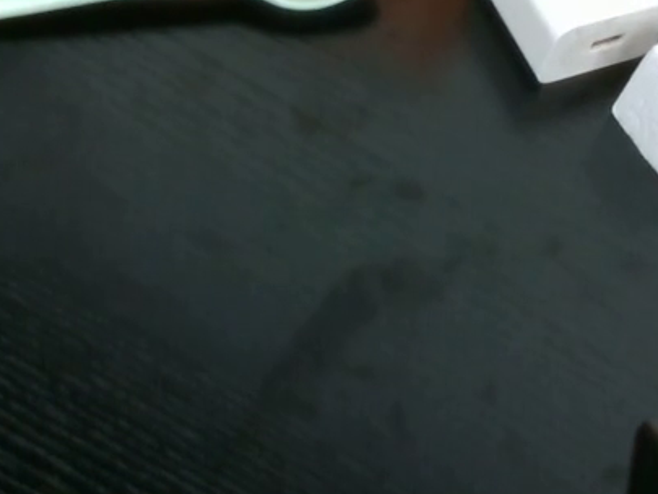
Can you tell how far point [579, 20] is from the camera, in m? Approximately 0.318 metres.
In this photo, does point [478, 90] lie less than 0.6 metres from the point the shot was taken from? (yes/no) Yes.
